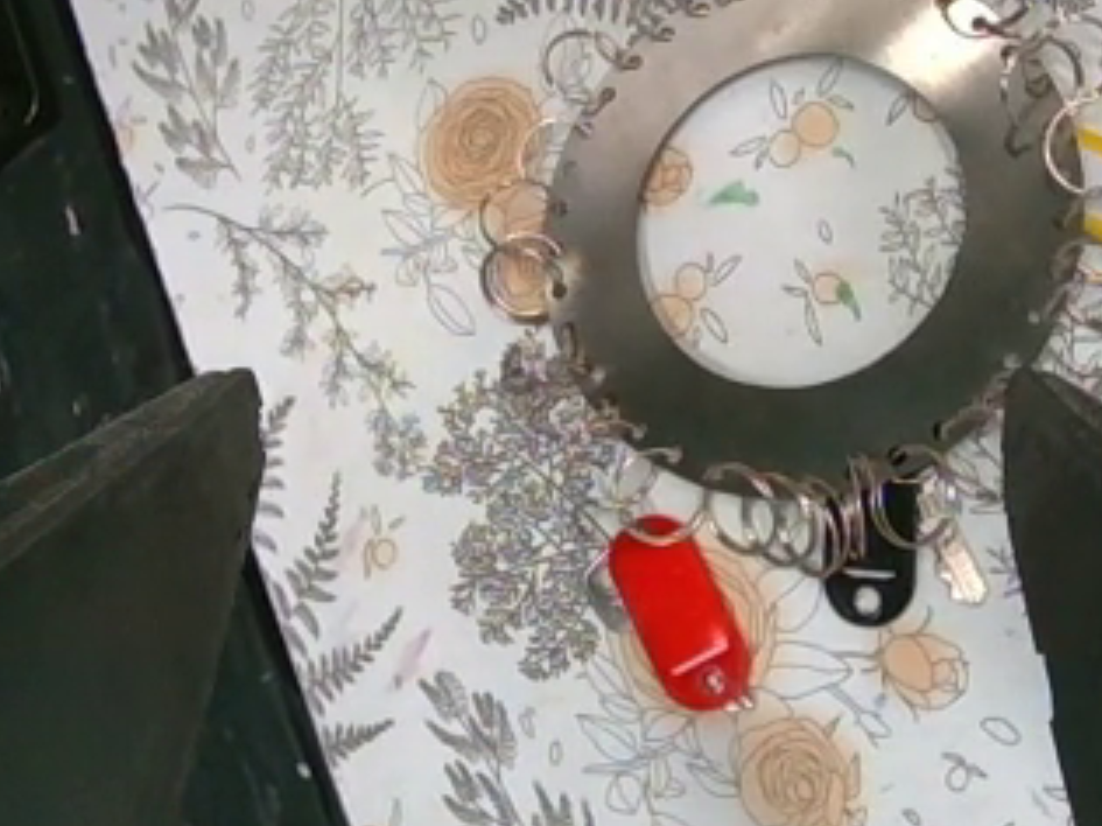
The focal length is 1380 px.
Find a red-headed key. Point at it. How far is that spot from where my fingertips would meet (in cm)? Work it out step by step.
Where the fingertips would meet: at (625, 406), depth ≈ 14.9 cm
Red-headed key: at (680, 614), depth ≈ 32.6 cm
Ahead = object depth - fingertip depth = 32.6 - 14.9 = 17.7 cm
Right of the fingertips ≈ 1.1 cm
Down from the fingertips ≈ 7.2 cm
Total distance = √(ahead² + right² + down²) = √(17.7² + 1.1² + 7.2²) = 19.1 cm
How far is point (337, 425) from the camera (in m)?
0.388
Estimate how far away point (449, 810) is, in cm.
34.4
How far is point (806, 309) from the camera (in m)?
0.341
